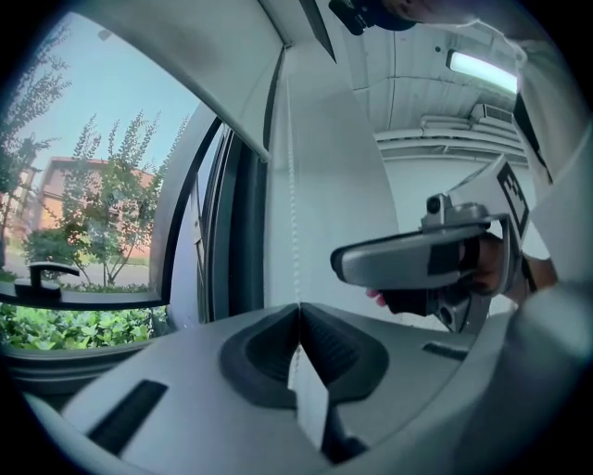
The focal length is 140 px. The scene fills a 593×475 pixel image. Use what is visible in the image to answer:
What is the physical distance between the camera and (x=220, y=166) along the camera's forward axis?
22.8 centimetres

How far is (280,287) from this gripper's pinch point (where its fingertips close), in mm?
138

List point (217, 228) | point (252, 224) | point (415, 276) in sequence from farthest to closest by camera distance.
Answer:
point (252, 224) > point (217, 228) > point (415, 276)

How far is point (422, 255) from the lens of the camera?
0.211 feet

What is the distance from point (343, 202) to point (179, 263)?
40.1 centimetres

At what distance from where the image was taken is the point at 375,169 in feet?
0.673

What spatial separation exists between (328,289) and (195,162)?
1.409ft

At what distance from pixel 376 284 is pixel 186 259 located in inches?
14.71

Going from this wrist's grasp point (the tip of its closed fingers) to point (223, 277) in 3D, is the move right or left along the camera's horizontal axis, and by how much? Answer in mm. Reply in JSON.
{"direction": "left", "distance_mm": 127}

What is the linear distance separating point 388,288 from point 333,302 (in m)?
0.143

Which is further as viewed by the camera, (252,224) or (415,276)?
(252,224)

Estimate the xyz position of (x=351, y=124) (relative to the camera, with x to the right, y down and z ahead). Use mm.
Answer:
(113, -231, 233)

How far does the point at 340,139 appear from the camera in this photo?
23.8 centimetres

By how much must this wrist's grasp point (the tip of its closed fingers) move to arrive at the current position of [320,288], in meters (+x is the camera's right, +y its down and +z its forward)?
(0.029, 0.031, 0.103)

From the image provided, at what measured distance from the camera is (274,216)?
264mm

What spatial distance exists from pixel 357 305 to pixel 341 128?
0.333 meters

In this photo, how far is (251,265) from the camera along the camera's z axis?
0.226 meters

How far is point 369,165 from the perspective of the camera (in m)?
0.211

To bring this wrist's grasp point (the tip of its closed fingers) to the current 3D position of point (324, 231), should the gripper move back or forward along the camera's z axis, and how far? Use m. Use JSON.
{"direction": "forward", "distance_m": 0.114}

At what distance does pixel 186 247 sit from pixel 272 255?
0.730 ft

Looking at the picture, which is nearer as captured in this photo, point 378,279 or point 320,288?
point 378,279

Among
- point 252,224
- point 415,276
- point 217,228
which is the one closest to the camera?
point 415,276

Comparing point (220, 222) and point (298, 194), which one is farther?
point (298, 194)

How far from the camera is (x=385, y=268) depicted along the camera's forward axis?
0.077m

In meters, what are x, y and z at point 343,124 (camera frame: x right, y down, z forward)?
(0.097, -0.235, 0.241)

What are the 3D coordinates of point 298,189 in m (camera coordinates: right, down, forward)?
(0.003, -0.088, 0.256)

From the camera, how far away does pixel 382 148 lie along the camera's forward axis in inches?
58.43
